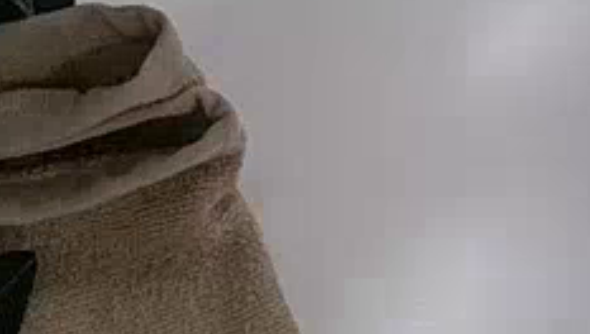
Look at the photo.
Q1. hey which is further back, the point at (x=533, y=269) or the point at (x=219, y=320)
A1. The point at (x=533, y=269)

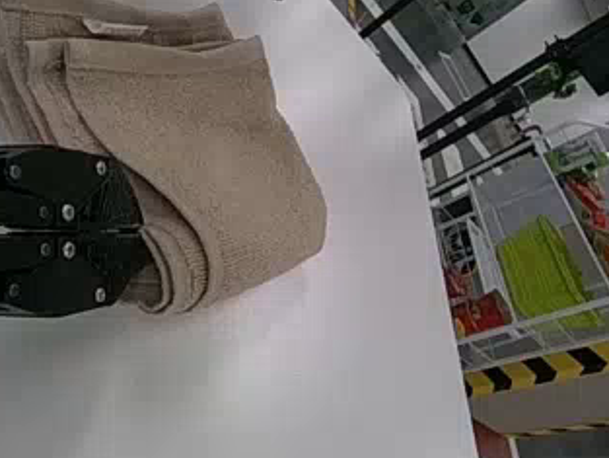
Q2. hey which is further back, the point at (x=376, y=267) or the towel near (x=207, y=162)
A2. The point at (x=376, y=267)

